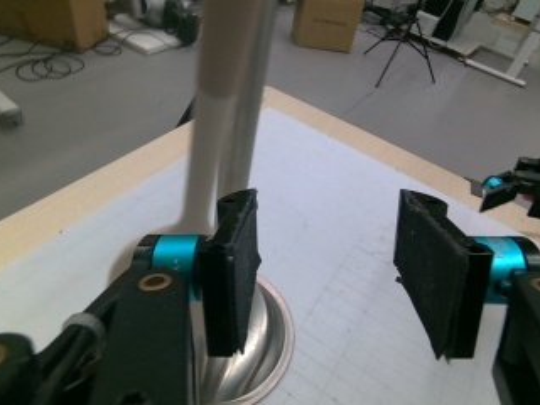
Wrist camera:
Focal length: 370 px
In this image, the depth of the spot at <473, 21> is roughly 3.803 meters.
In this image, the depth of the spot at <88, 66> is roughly 1.939 meters.
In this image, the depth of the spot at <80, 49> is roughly 2.009 meters.
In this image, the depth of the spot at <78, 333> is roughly 0.062 meters.
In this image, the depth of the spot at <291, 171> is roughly 0.537 meters.
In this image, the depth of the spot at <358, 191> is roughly 0.528 meters.
